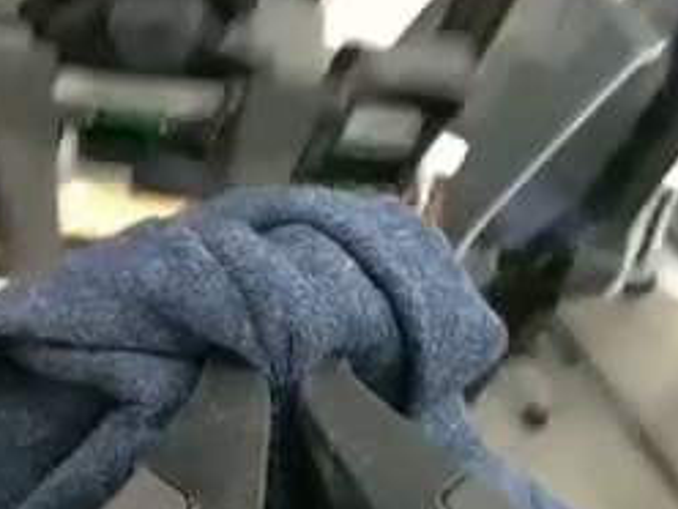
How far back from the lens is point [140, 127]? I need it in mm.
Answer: 235 mm
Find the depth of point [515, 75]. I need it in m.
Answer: 1.444 m
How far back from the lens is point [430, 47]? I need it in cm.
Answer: 25.3 cm
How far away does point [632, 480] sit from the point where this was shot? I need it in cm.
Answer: 244.8 cm
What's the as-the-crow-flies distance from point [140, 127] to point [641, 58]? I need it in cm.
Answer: 116.0 cm
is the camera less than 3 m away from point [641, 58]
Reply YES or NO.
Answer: YES
